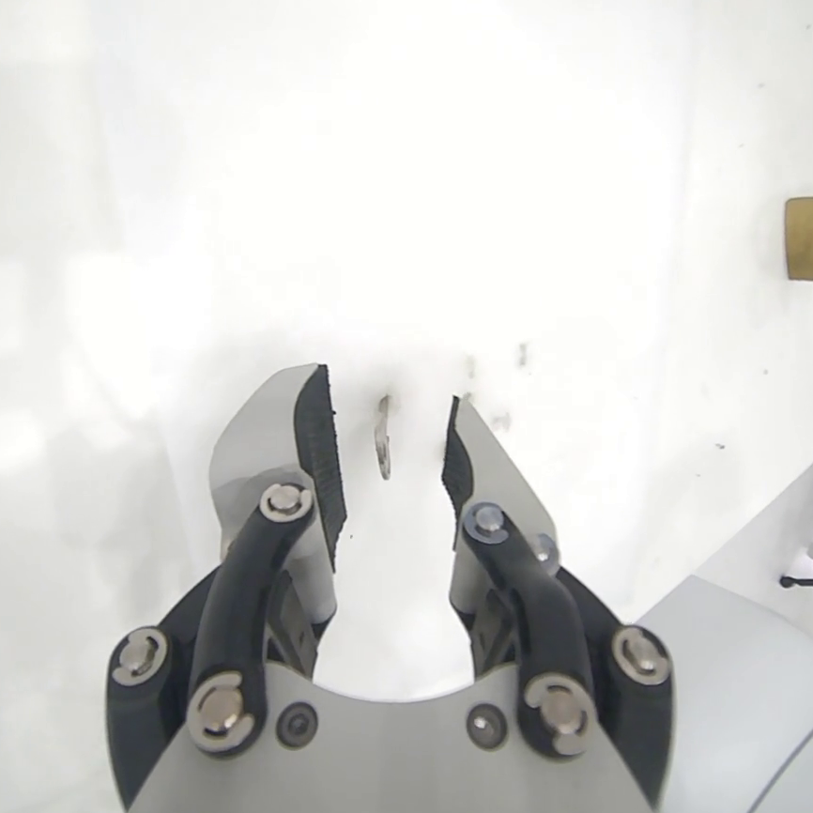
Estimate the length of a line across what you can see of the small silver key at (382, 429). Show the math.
Real size ≈ 2.9 cm
Endpoints: (382, 397), (382, 478)
Apparent size = 478 − 397 = 81 px
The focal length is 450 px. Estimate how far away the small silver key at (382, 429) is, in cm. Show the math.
Distance = focal length × real size ÷ apparent size = 450 × 2.9 ÷ 81 = 16.1 cm
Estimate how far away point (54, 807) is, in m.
0.14
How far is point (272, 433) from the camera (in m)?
0.10
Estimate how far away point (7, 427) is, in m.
0.11
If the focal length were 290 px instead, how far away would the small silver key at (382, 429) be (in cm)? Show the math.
Distance = focal length × real size ÷ apparent size = 290 × 2.9 ÷ 81 = 10.4 cm
